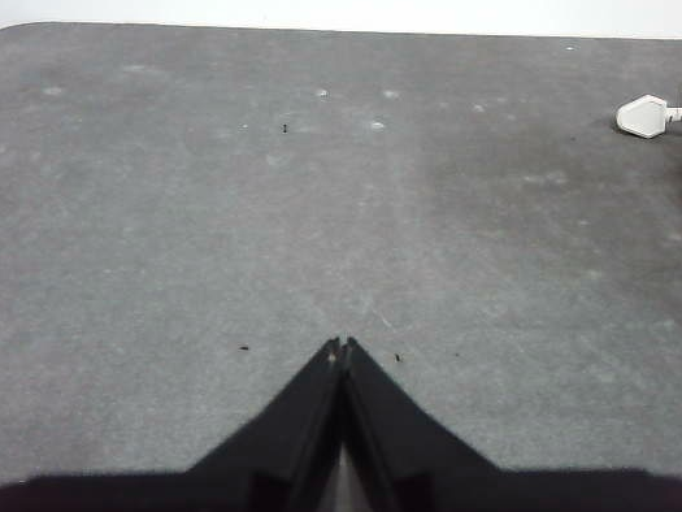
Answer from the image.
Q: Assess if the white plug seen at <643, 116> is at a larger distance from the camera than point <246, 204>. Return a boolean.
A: true
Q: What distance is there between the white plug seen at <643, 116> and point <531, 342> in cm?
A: 29
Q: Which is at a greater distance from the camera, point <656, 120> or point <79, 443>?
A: point <656, 120>
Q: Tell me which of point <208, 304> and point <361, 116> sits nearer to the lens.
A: point <208, 304>
